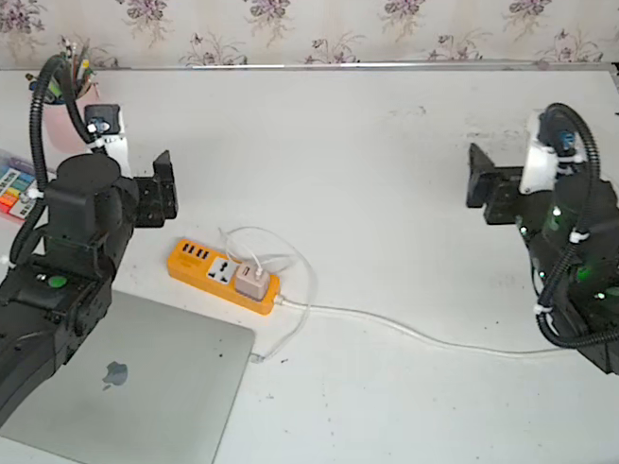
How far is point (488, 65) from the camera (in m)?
1.25
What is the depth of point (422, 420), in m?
0.85
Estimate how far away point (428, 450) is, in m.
0.82
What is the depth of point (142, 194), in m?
0.73
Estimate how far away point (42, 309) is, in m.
0.57
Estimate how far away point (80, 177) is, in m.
0.61
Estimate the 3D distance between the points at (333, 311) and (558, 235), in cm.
36.1
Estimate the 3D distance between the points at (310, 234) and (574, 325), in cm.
43.4
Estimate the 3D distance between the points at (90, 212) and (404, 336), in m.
0.48
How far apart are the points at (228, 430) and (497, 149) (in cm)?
60.1
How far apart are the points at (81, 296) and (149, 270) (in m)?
0.38
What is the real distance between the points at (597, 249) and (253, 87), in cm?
70.8
